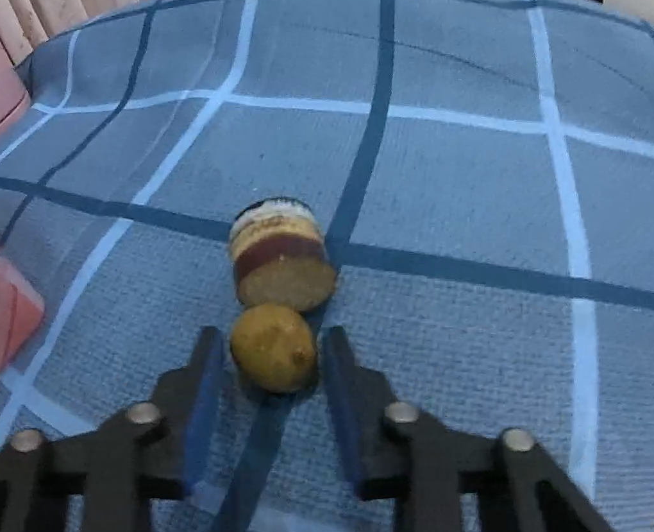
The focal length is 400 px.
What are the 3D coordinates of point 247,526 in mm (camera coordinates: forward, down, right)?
(99, 80, -21)

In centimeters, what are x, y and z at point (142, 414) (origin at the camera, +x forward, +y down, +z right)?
(7.3, 3.2, -3.8)

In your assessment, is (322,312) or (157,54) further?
(157,54)

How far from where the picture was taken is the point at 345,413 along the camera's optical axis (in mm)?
86

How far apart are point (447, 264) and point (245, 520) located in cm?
11.5

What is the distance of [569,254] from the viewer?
14.3 cm

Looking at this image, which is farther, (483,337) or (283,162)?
(283,162)

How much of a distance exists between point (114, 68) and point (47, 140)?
8.9 centimetres

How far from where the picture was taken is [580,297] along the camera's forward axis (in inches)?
5.18

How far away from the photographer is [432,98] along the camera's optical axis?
0.695 feet

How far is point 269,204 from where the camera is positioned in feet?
0.442

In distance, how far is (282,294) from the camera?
12.6cm

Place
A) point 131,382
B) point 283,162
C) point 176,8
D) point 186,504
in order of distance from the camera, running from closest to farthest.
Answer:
point 186,504, point 131,382, point 283,162, point 176,8

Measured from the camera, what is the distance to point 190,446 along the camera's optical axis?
0.072 metres

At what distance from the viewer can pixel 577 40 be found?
0.613ft

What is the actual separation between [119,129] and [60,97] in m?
0.155

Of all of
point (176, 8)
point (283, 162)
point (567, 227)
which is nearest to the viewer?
point (567, 227)

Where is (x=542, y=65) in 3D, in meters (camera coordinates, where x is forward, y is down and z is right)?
(0.197, -0.120, 0.141)

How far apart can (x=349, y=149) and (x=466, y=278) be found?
0.093 meters

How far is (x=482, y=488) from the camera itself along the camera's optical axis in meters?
0.071

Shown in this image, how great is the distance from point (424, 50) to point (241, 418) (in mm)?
230

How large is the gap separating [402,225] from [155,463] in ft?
0.427

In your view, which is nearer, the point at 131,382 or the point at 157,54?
the point at 131,382
